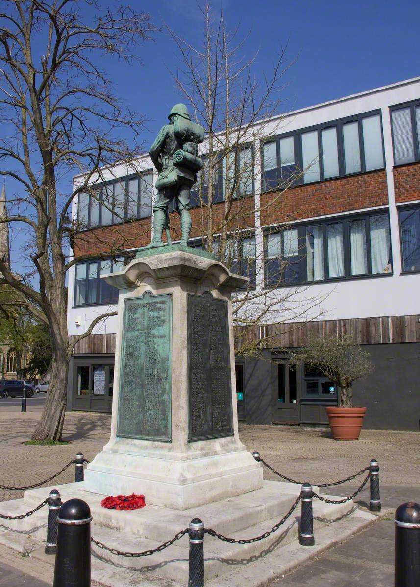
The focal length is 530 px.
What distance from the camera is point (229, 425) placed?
7289 millimetres

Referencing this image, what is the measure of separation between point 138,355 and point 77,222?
958cm

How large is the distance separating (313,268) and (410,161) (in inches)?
200

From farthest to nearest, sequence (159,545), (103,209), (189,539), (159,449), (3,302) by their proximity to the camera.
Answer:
1. (103,209)
2. (3,302)
3. (159,449)
4. (159,545)
5. (189,539)

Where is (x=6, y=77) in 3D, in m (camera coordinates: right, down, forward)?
(-5.81, -6.18, 15.22)

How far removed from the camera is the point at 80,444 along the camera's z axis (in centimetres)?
1515

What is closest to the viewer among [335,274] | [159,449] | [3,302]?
[159,449]

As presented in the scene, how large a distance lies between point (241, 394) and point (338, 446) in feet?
25.6

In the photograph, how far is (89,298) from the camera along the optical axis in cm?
2752

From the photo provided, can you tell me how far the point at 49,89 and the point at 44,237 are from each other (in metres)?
5.19

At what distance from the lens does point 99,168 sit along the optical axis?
1533 cm

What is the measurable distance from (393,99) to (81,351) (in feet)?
61.0

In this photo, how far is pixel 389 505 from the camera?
8.12 meters

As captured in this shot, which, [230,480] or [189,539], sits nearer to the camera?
[189,539]

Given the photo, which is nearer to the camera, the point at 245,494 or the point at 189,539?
the point at 189,539

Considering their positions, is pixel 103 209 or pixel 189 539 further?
pixel 103 209

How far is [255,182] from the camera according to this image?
20859 millimetres

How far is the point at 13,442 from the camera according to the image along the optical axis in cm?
1526

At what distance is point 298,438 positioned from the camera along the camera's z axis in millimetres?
16734

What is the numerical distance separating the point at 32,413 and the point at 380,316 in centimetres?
1786

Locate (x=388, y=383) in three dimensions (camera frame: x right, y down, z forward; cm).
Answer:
(608, 307, 1820)

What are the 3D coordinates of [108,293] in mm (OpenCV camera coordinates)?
(-5084, -12, 26625)

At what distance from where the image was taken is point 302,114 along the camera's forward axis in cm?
2120
